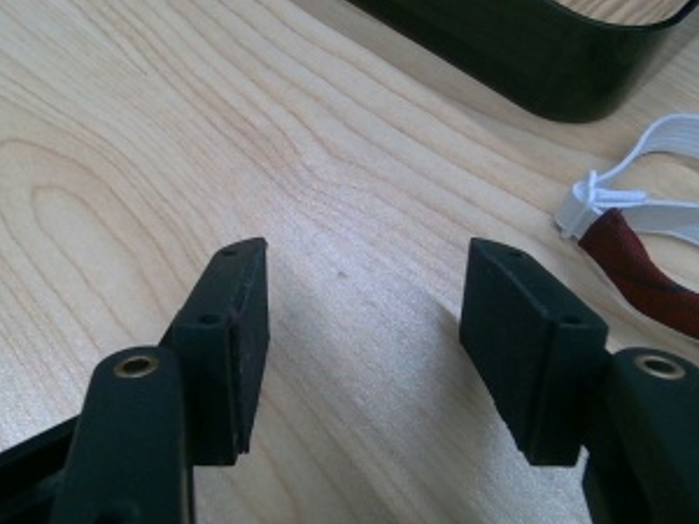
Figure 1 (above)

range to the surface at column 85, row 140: 0.134 meters
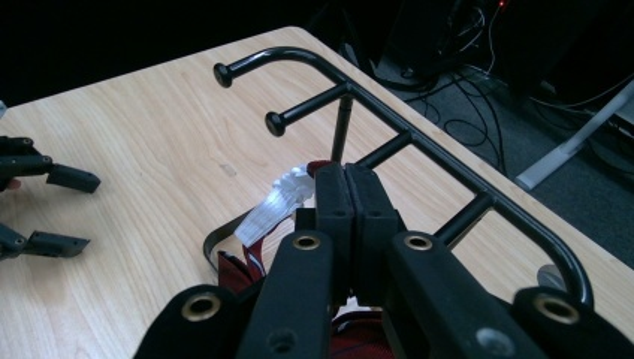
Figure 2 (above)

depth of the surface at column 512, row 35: 1.458 meters
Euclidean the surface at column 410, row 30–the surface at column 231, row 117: 1.325 meters
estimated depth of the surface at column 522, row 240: 0.354 meters
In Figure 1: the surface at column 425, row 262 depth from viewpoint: 0.119 meters
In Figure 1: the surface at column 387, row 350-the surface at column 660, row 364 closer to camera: the surface at column 660, row 364
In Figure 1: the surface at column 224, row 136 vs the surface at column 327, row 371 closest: the surface at column 327, row 371
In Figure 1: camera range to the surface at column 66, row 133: 0.135 meters
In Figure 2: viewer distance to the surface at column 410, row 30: 1.477 meters
